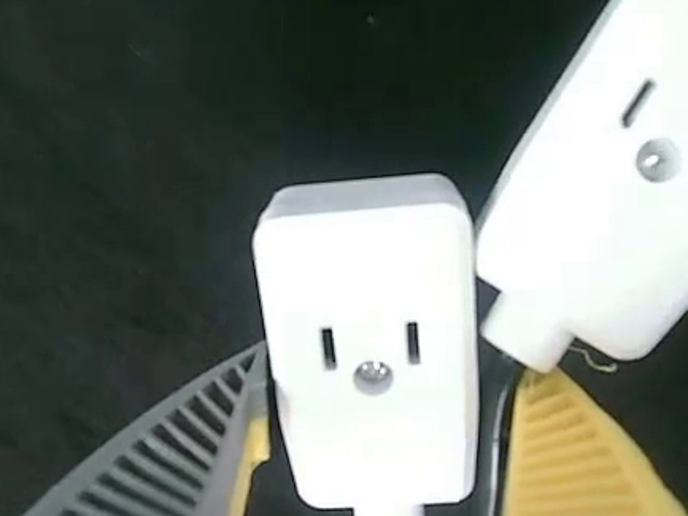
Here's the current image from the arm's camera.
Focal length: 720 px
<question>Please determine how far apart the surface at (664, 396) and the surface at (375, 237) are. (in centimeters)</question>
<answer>approximately 11.9 cm</answer>
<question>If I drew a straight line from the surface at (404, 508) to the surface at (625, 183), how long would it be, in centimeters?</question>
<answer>approximately 6.8 cm</answer>
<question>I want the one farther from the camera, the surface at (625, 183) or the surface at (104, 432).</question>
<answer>the surface at (104, 432)</answer>
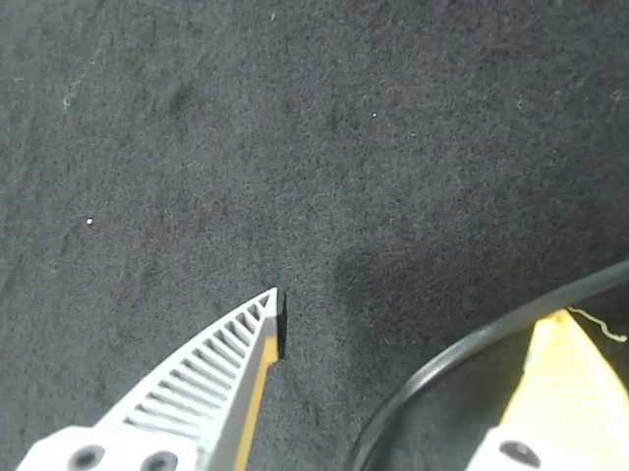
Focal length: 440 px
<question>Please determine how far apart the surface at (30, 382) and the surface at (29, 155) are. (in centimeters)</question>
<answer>approximately 12.0 cm</answer>
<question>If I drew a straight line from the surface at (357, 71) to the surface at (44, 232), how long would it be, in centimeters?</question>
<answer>approximately 17.9 cm</answer>
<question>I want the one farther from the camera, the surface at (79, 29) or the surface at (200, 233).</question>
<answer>the surface at (79, 29)</answer>
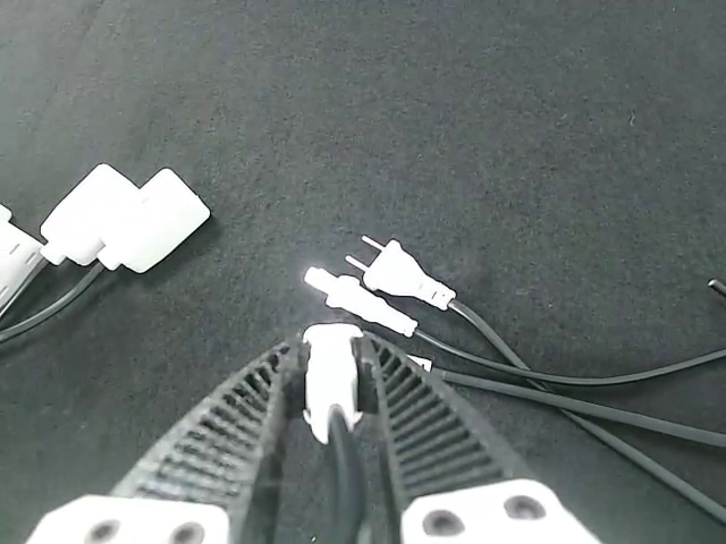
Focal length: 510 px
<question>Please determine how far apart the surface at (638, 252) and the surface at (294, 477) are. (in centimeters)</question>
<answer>approximately 17.0 cm</answer>
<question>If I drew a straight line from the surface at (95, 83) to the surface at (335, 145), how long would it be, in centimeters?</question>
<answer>approximately 14.2 cm</answer>
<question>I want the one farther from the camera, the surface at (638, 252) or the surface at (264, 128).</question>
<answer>the surface at (264, 128)</answer>
